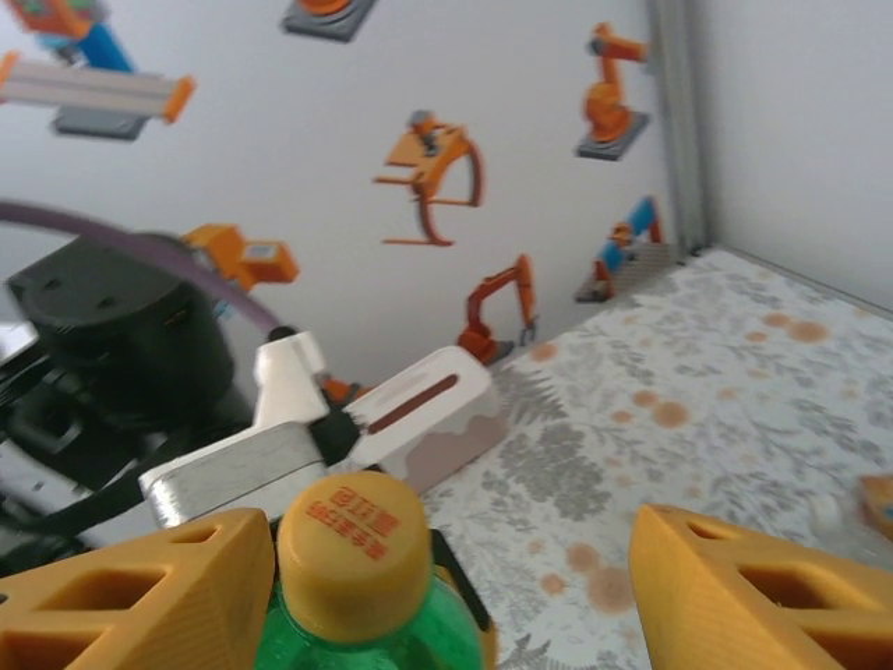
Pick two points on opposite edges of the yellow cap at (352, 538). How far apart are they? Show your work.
Physical size ~ 3.3 cm
Edge pixels: (345, 473), (365, 641)
Size in pixels = sqrt((365 - 345)**2 + (641 - 473)**2) = 169 px
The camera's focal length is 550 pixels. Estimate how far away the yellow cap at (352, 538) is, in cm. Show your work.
Distance = focal length * physical size / size in pixels = 550 * 3.3 / 169 = 10.7 cm
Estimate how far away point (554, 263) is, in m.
0.862
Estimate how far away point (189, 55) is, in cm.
58.3
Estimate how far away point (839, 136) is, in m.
0.643
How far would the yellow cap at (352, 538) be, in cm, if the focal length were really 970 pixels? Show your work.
Distance = focal length * physical size / size in pixels = 970 * 3.3 / 169 = 18.9 cm
